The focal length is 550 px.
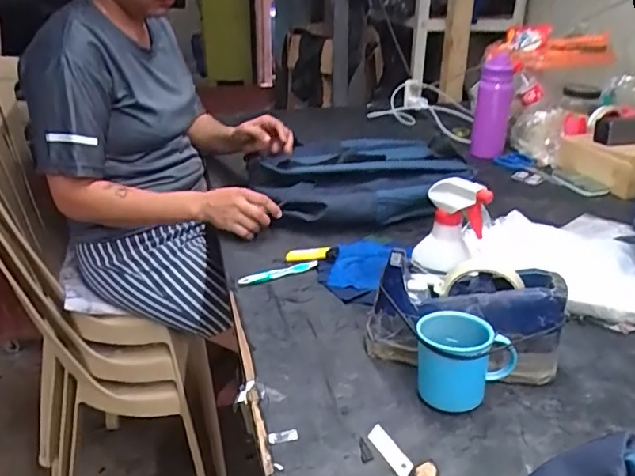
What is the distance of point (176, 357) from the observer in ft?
3.559

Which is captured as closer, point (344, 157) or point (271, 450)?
point (271, 450)

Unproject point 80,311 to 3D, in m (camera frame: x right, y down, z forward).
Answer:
(-0.439, 0.135, 1.010)

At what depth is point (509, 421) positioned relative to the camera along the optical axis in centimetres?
55.3

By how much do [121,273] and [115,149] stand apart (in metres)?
0.223

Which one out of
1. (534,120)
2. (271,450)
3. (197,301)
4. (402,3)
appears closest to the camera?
(271,450)

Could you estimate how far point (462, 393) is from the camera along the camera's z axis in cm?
55.5

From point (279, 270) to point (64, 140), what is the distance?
16.43 inches

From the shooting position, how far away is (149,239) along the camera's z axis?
1.011 m

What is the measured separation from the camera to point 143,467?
1.478 meters

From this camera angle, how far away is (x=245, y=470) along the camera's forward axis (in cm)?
147.4

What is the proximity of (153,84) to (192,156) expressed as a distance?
0.539 ft

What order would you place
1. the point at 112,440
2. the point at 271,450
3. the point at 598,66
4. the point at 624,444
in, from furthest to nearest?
the point at 112,440 > the point at 598,66 > the point at 271,450 > the point at 624,444

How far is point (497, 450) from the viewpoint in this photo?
520 millimetres

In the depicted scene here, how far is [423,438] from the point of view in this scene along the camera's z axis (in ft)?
1.746

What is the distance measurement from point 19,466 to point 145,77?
1.142 m

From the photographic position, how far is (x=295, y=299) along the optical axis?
2.442ft

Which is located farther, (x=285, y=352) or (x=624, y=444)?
(x=285, y=352)

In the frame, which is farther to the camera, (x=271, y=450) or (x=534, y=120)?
(x=534, y=120)

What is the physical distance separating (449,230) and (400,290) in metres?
0.113

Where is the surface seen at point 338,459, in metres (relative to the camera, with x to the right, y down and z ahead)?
(0.019, 0.206, 0.507)

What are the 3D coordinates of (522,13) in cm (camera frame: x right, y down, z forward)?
(73.1, -80.1, 195.0)

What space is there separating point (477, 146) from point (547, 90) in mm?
227
